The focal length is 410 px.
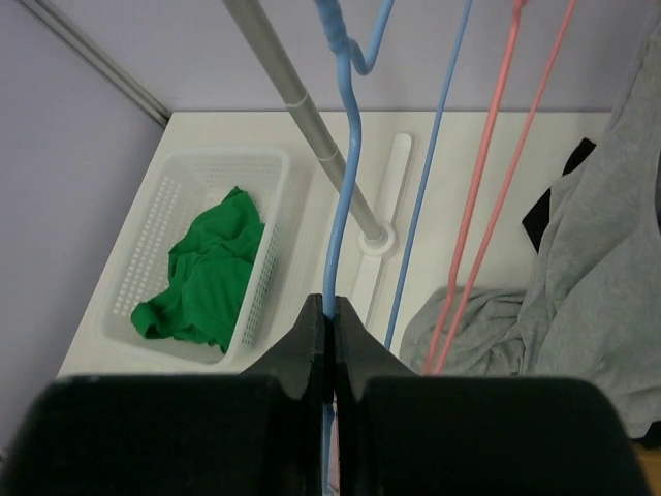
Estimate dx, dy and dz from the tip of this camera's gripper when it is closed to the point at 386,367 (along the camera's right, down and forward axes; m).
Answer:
(0.012, 0.004, -0.068)

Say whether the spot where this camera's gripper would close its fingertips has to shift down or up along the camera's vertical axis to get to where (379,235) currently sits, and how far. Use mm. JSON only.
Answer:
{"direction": "up", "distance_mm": 44}

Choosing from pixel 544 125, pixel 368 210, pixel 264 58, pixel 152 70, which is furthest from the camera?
pixel 152 70

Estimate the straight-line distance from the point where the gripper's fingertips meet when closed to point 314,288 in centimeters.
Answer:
48.7

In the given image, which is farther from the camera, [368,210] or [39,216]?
[39,216]

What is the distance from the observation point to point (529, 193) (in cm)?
57.3

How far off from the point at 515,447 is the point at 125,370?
790 millimetres

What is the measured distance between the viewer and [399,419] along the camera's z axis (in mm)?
32

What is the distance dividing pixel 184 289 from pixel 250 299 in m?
0.145

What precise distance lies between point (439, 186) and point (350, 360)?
0.575 meters

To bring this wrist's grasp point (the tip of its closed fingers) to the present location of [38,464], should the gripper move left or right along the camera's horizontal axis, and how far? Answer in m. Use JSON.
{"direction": "left", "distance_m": 0.020}

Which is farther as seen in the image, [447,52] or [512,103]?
[512,103]

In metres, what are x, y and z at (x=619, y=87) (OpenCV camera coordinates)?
(0.381, -0.221, 0.536)

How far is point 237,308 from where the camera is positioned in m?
0.605

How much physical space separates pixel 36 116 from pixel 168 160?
0.795 feet

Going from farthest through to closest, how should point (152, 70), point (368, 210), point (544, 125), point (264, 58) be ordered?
point (152, 70)
point (544, 125)
point (368, 210)
point (264, 58)

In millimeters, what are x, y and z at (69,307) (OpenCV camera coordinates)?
(-530, 110, 801)

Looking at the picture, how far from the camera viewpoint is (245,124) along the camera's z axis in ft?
2.683

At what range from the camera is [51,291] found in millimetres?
763

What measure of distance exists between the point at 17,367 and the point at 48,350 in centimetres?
5.5

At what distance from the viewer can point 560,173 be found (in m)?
0.569

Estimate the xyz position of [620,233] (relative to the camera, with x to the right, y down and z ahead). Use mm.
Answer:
(248, -17, 348)

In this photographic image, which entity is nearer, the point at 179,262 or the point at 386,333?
the point at 386,333

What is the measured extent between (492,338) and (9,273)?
2.575 ft

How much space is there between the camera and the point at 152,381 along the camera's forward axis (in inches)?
1.33

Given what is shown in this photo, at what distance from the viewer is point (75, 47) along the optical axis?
72.6 centimetres

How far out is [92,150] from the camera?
0.796m
